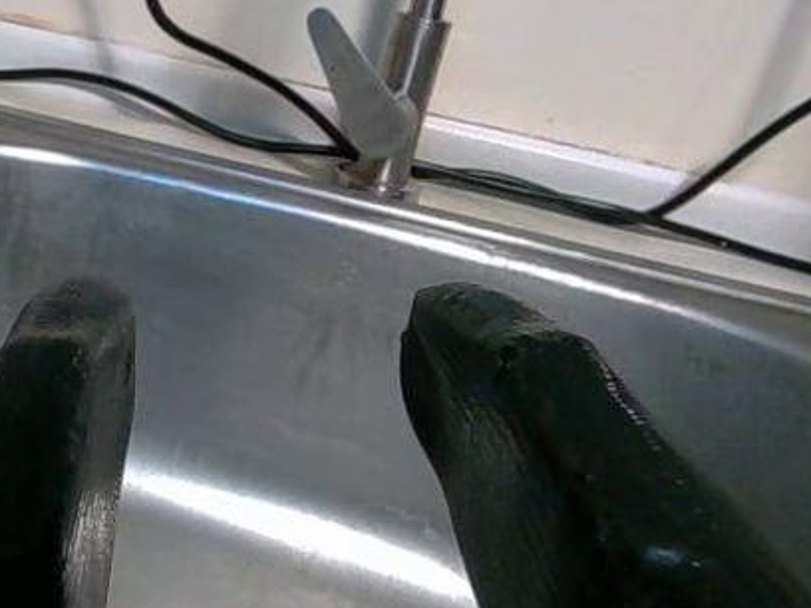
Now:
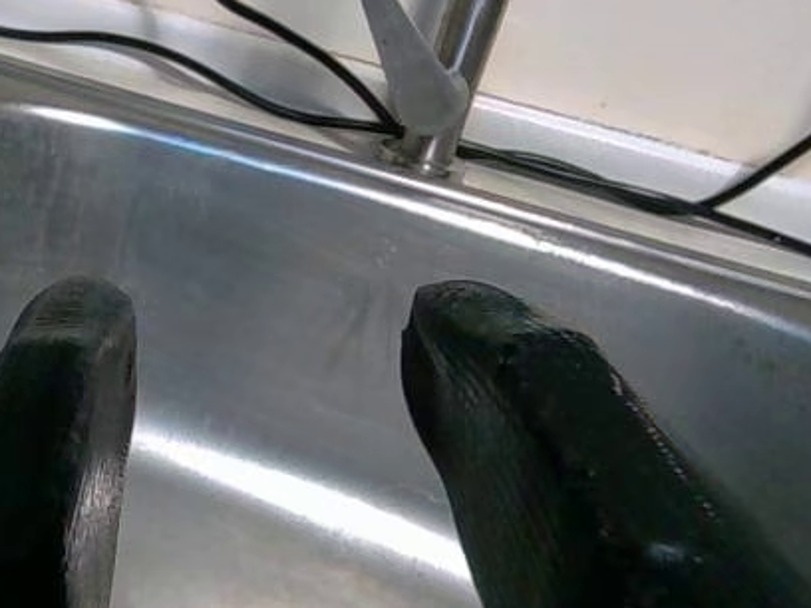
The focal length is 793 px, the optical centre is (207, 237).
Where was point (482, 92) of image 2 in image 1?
[431, 113]
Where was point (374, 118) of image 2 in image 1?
[330, 142]
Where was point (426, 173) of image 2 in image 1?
[382, 195]
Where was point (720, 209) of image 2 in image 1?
[668, 217]
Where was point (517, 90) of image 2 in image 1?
[466, 109]
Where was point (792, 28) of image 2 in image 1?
[723, 41]
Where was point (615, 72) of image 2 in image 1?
[559, 89]
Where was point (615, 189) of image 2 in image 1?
[567, 202]
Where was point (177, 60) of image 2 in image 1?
[135, 93]
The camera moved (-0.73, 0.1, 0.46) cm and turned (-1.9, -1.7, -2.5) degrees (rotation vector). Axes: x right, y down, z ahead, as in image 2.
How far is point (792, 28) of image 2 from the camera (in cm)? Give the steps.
In image 1: (723, 41)
Lens distortion: small
With the camera's turn undone = (723, 41) rotated by (1.9, 1.7, 2.5) degrees = (771, 33)
Parallax in x = 771 - 792 = -21 px
Pixels from centre = 771 - 207 = 564 px
Depth = (focal length * move right - pixels from centre * move ahead) / parallax = (793 * (-0.73) - 564 * 0.46) / (-21) = (-578.89 - 259.44) / (-21) = -838.33 / (-21) = 39.9 cm
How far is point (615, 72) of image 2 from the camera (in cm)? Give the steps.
In image 1: (559, 89)
Lens distortion: small
With the camera's turn undone = (559, 89) rotated by (1.9, 1.7, 2.5) degrees = (597, 76)
Parallax in x = 597 - 615 = -18 px
Pixels from centre = 597 - 207 = 390 px
Depth = (focal length * move right - pixels from centre * move ahead) / parallax = (793 * (-0.73) - 390 * 0.46) / (-18) = (-578.89 - 179.4) / (-18) = -758.29 / (-18) = 42.1 cm
